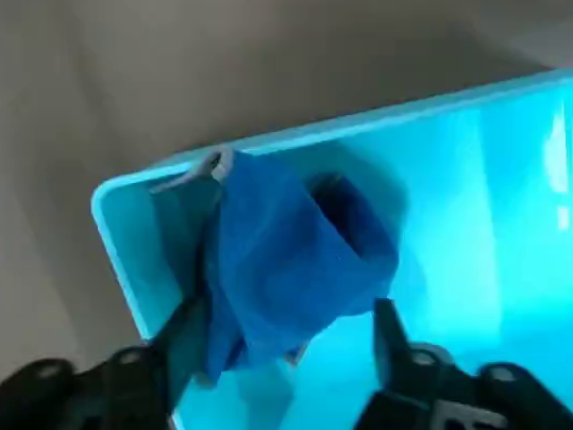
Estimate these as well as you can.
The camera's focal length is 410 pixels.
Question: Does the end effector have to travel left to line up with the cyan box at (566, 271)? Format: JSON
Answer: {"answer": false}

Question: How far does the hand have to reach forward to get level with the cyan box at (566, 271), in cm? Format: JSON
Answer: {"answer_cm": 18.0}

